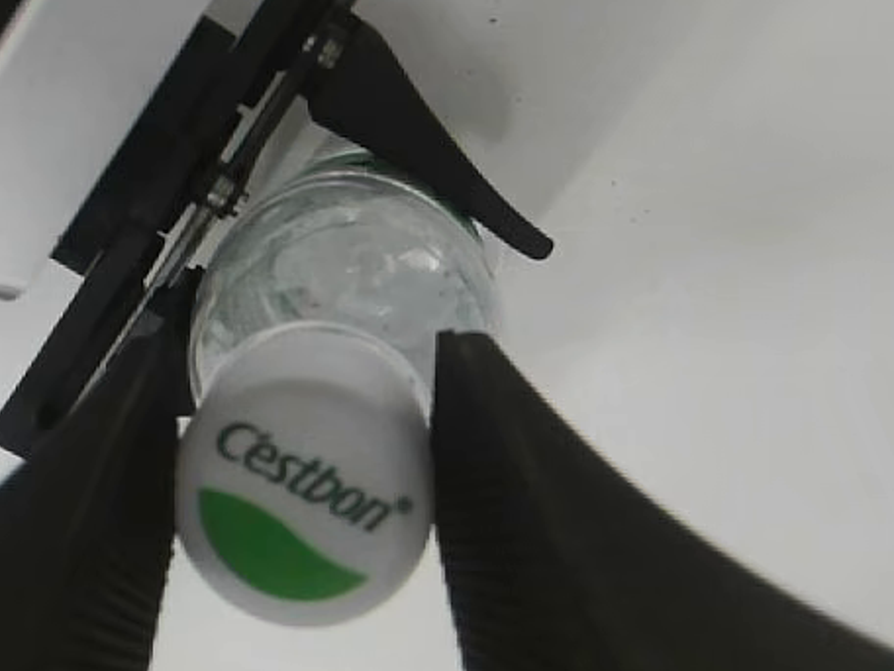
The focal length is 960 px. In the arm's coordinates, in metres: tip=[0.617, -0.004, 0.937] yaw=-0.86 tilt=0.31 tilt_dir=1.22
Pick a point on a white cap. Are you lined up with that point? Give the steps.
White cap: pixel (304, 513)
Going straight down, the gripper lands at: (309, 406)
Offset right in the picture: about 0.003 m
Offset up in the picture: about -0.003 m
Picture right, in the arm's axes = (cos(yaw), sin(yaw)) = (cos(-0.86), sin(-0.86)) = (0.652, -0.758)
Picture up, in the arm's axes = (-sin(yaw), cos(yaw)) = (0.758, 0.652)
Move = offset right * picture right + offset up * picture up = 0.003 * (0.652, -0.758) + (-0.003) * (0.758, 0.652) = (0.000, -0.004) m
Goal = tip + move = (0.617, -0.004) + (0.000, -0.004) = (0.617, -0.008) m
Length of the move = sqrt(0.000^2 + (-0.004)^2) = 0.004 m
Lined up (within 0.02 m)? 0.004 < 0.02, so yes
